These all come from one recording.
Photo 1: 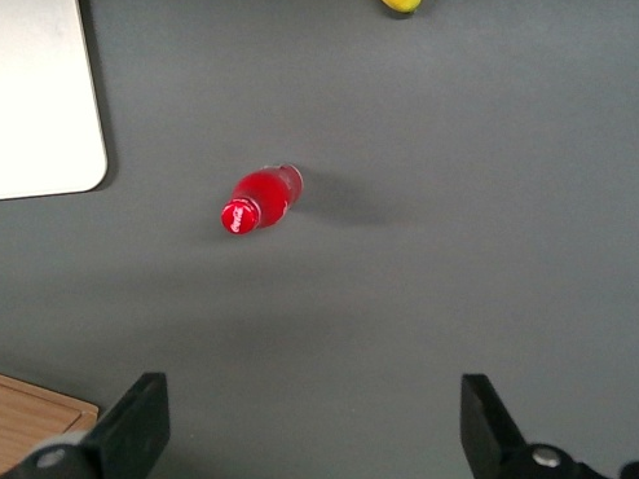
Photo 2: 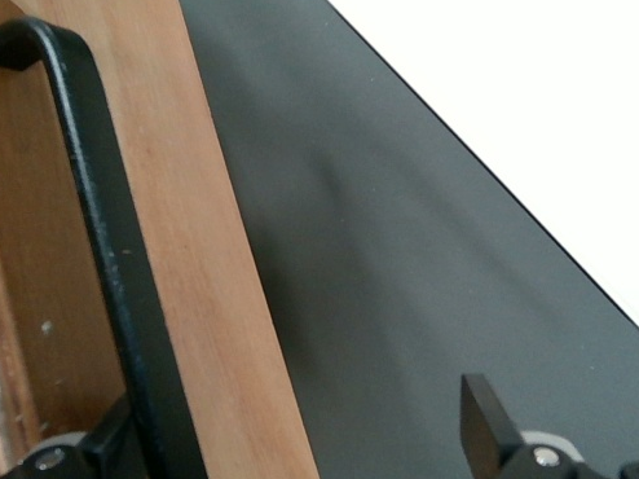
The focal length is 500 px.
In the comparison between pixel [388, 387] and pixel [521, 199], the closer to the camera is pixel [521, 199].
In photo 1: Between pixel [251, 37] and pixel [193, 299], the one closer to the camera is pixel [251, 37].
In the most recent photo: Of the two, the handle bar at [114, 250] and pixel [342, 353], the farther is pixel [342, 353].
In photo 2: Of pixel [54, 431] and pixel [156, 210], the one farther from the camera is pixel [156, 210].
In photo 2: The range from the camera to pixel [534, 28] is 31.7 centimetres.
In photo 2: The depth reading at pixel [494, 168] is 33.7 centimetres.
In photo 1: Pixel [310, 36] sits 53.0 centimetres from the camera.
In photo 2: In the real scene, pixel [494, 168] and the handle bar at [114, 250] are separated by 27.7 centimetres, point to point.
